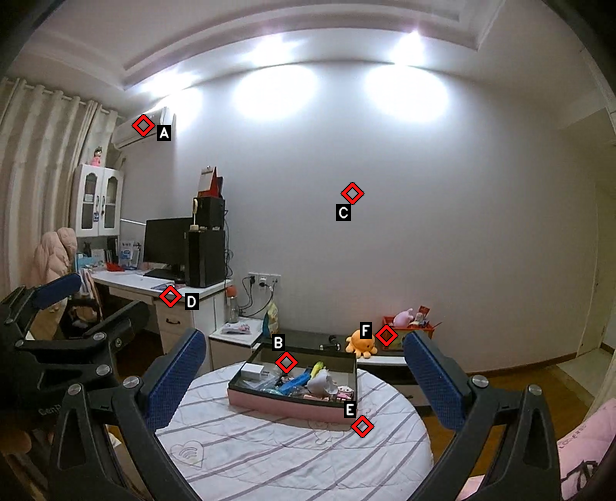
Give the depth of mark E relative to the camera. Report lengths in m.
Looks like 0.40m.
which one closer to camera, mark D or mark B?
That's mark B.
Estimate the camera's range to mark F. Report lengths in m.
The depth is 1.36m.
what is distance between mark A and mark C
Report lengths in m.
It comes to 2.07m.
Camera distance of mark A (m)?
I'd estimate 1.61m.
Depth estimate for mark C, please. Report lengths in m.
About 1.51m.
